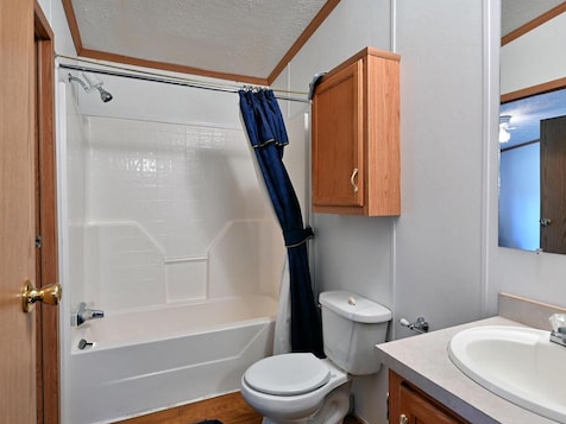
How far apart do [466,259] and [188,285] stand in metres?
2.26

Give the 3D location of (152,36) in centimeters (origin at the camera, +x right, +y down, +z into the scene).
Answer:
(-91, -124, 231)

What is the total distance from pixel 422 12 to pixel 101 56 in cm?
235

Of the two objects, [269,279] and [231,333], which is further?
[269,279]

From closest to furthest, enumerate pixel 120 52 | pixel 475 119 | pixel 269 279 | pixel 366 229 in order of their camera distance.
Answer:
pixel 475 119, pixel 366 229, pixel 120 52, pixel 269 279

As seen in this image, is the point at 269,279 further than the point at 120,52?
Yes

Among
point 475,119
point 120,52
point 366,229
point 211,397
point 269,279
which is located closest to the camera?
point 475,119

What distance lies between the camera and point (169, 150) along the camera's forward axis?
9.18ft

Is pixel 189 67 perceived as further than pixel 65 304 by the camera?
Yes

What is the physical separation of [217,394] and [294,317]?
729mm

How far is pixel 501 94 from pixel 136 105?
8.41ft

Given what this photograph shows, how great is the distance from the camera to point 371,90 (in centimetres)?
143

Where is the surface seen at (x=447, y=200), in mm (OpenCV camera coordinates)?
(659, -48, 1296)

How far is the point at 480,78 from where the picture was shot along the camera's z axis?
115cm

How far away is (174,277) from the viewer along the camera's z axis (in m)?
2.81

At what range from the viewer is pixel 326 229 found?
7.09ft

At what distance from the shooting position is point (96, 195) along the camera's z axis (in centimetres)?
257

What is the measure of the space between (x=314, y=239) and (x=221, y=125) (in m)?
1.39

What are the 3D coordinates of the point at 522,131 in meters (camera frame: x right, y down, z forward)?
(0.78, -0.26, 1.04)

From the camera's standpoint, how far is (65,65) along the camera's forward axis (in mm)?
1732

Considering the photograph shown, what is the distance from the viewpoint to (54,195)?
1.66m

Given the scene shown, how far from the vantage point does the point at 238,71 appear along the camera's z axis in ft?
9.47

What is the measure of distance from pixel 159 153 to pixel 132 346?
4.95 ft
